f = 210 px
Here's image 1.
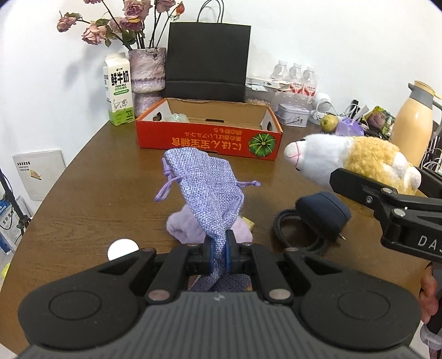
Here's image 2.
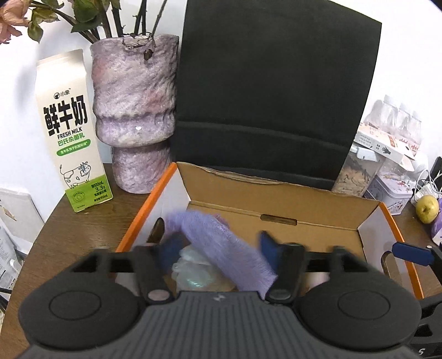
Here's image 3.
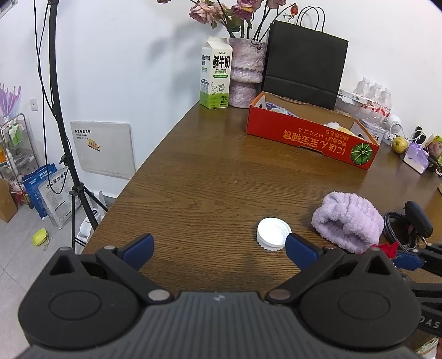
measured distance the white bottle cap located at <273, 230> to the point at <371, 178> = 0.337 m
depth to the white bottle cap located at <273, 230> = 0.223 m
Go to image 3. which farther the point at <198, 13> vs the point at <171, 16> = the point at <171, 16>
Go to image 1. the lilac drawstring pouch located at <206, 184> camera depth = 0.140 m
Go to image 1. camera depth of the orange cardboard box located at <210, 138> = 0.433 m
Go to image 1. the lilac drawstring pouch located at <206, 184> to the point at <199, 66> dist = 0.554 m
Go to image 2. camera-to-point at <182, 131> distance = 0.262 m
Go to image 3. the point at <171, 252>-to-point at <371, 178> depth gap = 0.176 m
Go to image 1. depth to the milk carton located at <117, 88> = 0.518 m
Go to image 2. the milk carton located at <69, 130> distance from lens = 0.203 m
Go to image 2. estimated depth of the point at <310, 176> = 0.295 m
